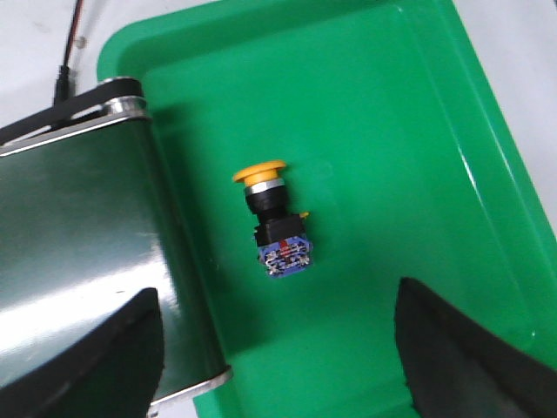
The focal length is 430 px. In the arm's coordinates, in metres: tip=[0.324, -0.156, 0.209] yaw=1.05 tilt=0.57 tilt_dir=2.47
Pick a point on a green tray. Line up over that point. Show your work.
Green tray: at (366, 93)
Where the gripper would land: (259, 300)
Gap right in the image ≈ 0.083 m
Gap up in the image ≈ 0.154 m
Image right, in the arm's axes = (cos(yaw), sin(yaw)) = (cos(1.05), sin(1.05)) = (0.498, 0.867)
Image up, in the arm's axes = (-sin(yaw), cos(yaw)) = (-0.867, 0.498)
Move = gap right * image right + gap up * image up = 0.083 * (0.498, 0.867) + 0.154 * (-0.867, 0.498) = (-0.092, 0.149) m
Goal = tip + move = (0.324, -0.156) + (-0.092, 0.149) = (0.232, -0.007) m
Distance to move = sqrt((-0.092)^2 + 0.149^2) = 0.175 m
Lined up already (within 0.02 m)? 0.175 >= 0.02, so no
